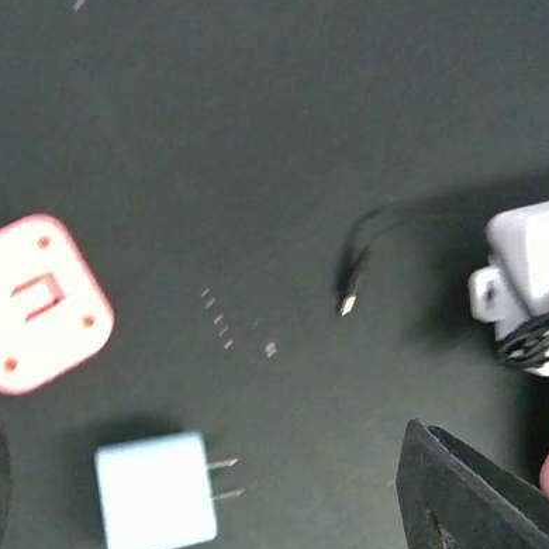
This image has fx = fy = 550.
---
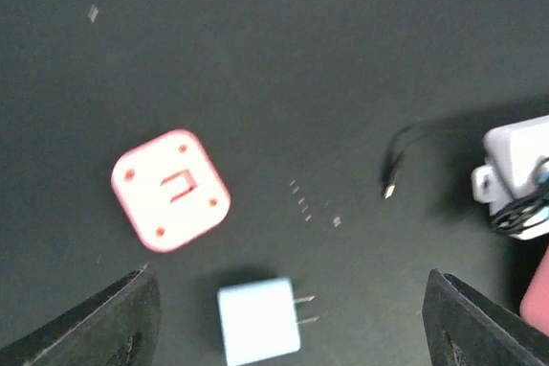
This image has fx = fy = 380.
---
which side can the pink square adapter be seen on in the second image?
left
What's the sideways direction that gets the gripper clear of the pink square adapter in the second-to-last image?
right
